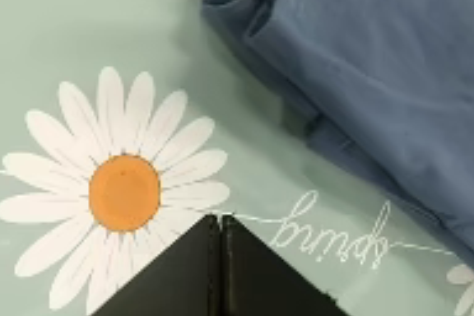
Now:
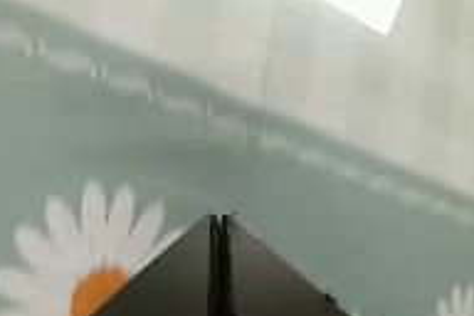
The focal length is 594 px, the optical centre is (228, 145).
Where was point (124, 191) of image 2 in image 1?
[143, 78]
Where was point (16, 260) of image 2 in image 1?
[28, 145]
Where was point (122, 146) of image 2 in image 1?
[140, 29]
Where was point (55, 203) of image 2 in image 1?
[70, 87]
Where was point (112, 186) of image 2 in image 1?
[130, 71]
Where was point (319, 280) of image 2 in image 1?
[345, 178]
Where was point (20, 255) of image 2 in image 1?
[34, 140]
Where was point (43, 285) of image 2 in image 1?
[58, 171]
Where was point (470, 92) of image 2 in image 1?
out of view
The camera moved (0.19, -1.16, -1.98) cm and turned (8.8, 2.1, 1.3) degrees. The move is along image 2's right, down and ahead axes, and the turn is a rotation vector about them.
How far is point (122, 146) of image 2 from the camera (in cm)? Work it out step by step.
Match in image 1: (140, 29)
Lens distortion: small
Corrected for the turn = (140, 29) rotated by (-8.8, -2.1, -1.3) degrees = (118, 123)
Shift in y = 123 - 146 = -23 px
Pixels from centre = 123 - 145 = -22 px
Depth = (focal length * move down - pixels from centre * move ahead) / shift = (594 * (-1.16) - (-22) * (-1.98)) / (-23) = (-689.04 - 43.56) / (-23) = -732.6 / (-23) = 31.9 cm
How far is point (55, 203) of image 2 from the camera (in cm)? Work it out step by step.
Match in image 1: (70, 87)
Lens distortion: small
Corrected for the turn = (70, 87) rotated by (-8.8, -2.1, -1.3) degrees = (47, 182)
Shift in y = 182 - 203 = -21 px
Pixels from centre = 182 - 145 = 37 px
Depth = (focal length * move down - pixels from centre * move ahead) / shift = (594 * (-1.16) - 37 * (-1.98)) / (-21) = (-689.04 - (-73.26)) / (-21) = -615.78 / (-21) = 29.3 cm
